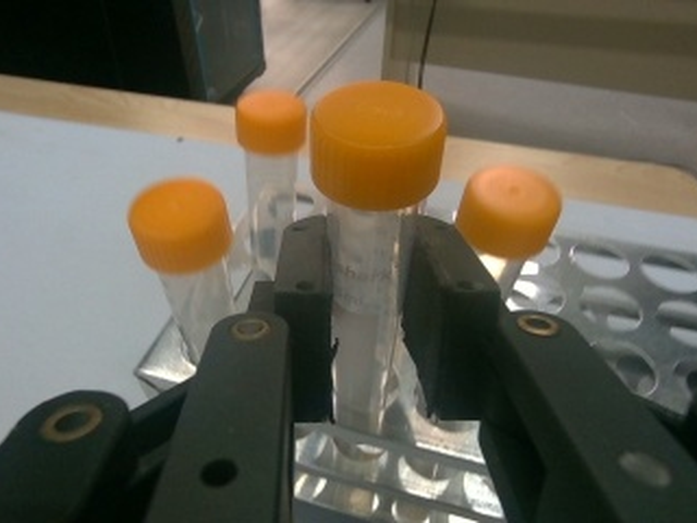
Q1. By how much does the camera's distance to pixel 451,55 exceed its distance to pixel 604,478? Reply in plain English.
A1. About 130.6 centimeters.

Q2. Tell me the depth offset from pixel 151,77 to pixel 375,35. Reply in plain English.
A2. 120.9 centimeters behind.

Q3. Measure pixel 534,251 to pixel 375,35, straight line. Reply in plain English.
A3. approx 277.8 centimeters

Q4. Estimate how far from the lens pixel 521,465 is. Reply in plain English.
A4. I'd say 6.9 centimeters.

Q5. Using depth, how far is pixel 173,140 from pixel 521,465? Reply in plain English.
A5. My estimate is 36.2 centimeters.

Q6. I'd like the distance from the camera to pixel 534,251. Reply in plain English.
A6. Somewhere near 10.6 centimeters.

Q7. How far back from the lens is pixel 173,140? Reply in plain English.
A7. 36.7 centimeters from the camera.

